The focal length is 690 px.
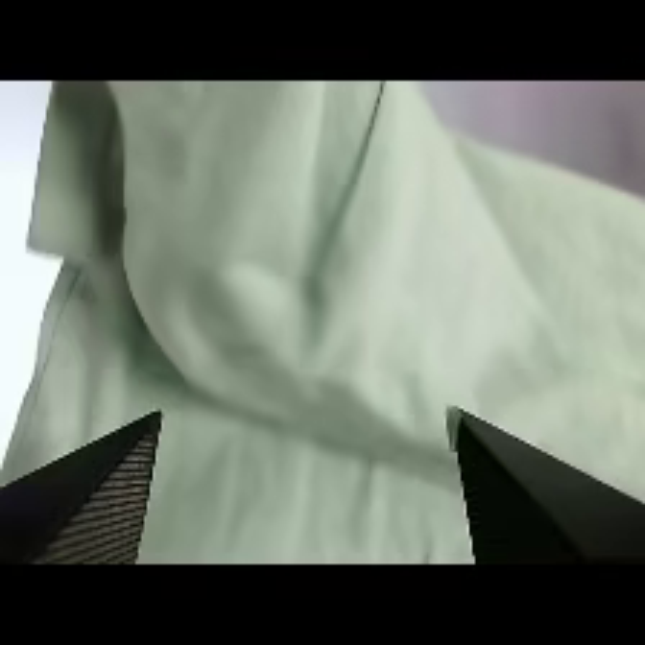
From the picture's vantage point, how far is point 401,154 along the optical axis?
303 millimetres

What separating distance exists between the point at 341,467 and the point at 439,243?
109mm

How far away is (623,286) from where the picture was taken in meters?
0.351

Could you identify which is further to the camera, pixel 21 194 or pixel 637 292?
pixel 637 292

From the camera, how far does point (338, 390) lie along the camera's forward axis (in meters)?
0.284

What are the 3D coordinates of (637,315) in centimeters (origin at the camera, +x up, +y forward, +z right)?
(0.9, 35.4, 17.3)

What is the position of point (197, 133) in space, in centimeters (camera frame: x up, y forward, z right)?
(7.8, 27.0, -4.0)

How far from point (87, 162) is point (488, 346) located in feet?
0.620

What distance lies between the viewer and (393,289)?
0.297 meters

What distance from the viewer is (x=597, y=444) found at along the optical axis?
0.344 meters

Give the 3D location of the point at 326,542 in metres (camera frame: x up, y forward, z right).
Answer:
(-0.084, 0.277, 0.010)

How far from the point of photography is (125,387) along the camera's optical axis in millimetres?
254

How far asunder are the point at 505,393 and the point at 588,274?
0.077m

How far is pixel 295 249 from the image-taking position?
0.930 ft

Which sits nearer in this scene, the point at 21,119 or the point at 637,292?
the point at 21,119

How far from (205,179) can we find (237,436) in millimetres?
101

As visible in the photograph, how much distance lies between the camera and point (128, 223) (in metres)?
0.258

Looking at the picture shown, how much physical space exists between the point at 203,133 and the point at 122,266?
0.201 ft

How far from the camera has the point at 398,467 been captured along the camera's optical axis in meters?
0.295

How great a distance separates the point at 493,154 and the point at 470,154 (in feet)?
0.042
